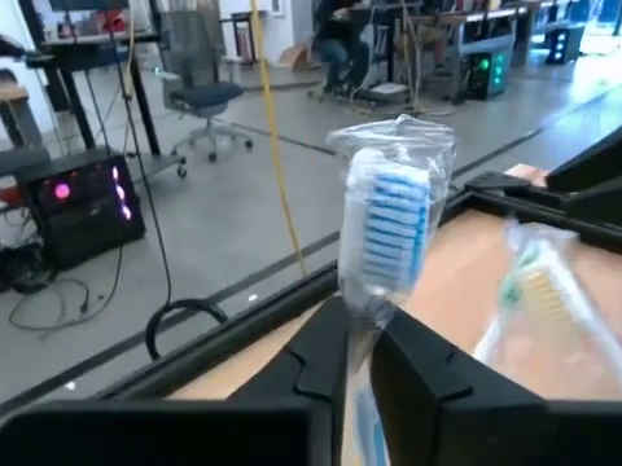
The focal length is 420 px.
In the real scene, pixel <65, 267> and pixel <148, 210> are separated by 0.66 metres, point to point.
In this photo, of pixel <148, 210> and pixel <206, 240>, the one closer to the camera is pixel <206, 240>.
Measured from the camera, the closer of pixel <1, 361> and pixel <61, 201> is pixel <1, 361>.
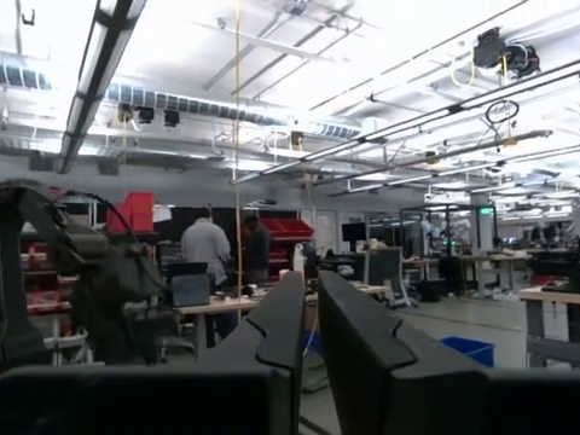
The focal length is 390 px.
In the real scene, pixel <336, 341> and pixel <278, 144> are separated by 5.30 metres, point to point.
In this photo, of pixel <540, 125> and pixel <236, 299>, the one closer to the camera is pixel <236, 299>.
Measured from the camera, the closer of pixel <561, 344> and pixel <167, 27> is pixel <561, 344>.
